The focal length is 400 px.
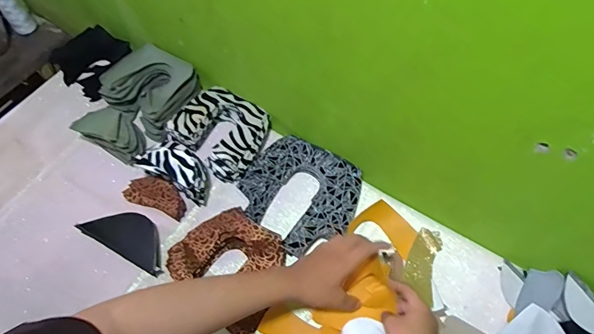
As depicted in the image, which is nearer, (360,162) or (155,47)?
(360,162)

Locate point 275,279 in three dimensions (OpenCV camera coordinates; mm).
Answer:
(-26, 137, 487)

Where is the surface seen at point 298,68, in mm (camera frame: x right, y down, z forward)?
(2, -156, 633)

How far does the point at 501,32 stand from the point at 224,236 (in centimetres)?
45.9

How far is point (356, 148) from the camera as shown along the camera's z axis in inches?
25.43

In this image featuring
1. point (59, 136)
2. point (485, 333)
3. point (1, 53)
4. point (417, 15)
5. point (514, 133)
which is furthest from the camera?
point (1, 53)

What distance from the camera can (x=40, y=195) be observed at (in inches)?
28.03

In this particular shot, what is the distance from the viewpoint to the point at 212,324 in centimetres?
43.4

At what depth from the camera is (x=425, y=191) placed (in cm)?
62.4

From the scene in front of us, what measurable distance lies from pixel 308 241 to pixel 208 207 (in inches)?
7.43

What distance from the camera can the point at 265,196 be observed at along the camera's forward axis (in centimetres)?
68.1

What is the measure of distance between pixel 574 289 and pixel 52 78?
99.2 cm

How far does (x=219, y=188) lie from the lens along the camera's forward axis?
70.0cm

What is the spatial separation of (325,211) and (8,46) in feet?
2.621

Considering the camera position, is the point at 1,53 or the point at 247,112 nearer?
the point at 247,112

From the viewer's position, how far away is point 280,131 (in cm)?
75.5

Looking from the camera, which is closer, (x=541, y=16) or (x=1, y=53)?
(x=541, y=16)

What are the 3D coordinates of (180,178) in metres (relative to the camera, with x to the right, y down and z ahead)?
(-0.187, 0.019, 0.639)

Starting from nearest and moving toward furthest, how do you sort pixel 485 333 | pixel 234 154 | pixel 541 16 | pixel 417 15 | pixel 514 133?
pixel 541 16
pixel 417 15
pixel 514 133
pixel 485 333
pixel 234 154

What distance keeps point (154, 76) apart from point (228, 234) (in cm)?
36.6

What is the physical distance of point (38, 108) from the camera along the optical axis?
0.778m

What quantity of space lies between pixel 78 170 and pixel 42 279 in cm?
19.5

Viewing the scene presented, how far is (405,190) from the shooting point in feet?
2.151
